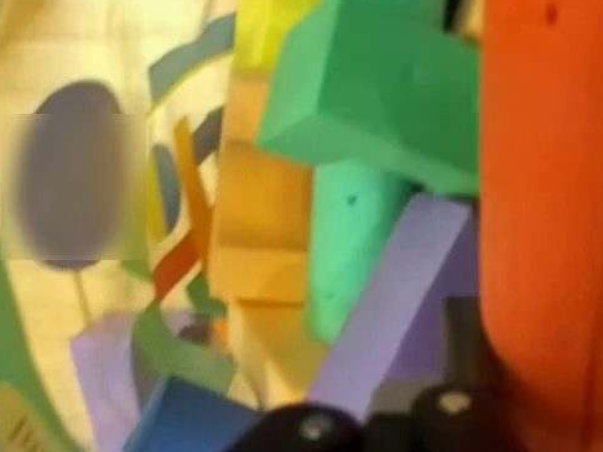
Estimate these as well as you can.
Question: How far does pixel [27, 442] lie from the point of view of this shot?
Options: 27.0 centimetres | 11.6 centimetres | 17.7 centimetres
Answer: 27.0 centimetres

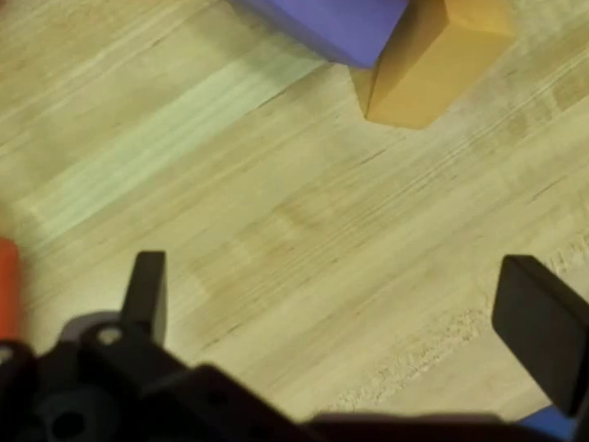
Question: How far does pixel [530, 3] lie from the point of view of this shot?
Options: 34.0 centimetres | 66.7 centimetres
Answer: 34.0 centimetres

